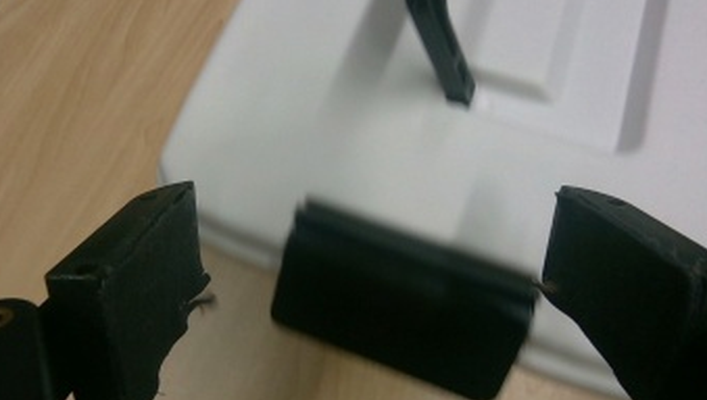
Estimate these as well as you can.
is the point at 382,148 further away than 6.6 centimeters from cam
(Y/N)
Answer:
Y
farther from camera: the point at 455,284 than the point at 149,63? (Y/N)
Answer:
N
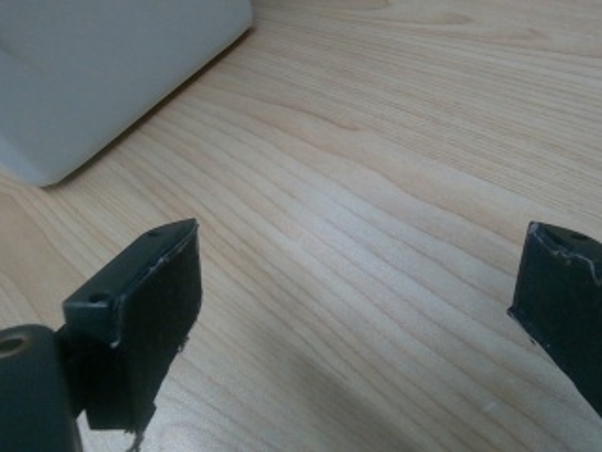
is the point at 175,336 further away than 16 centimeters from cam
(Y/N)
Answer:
N
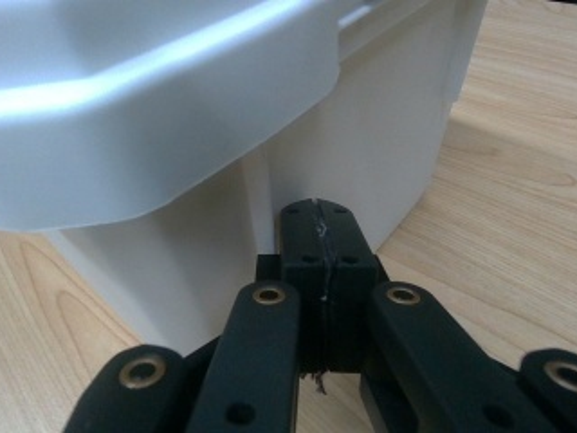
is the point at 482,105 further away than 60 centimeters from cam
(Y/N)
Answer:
N
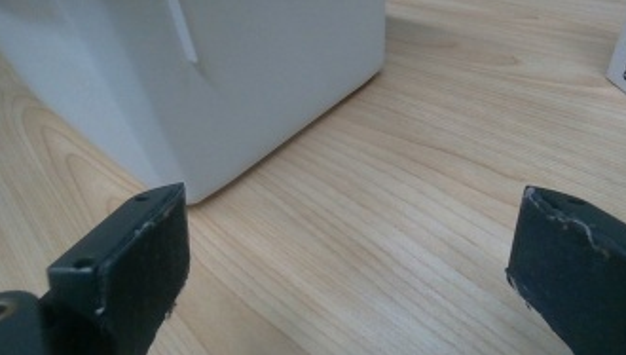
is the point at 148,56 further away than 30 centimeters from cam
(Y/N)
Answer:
N
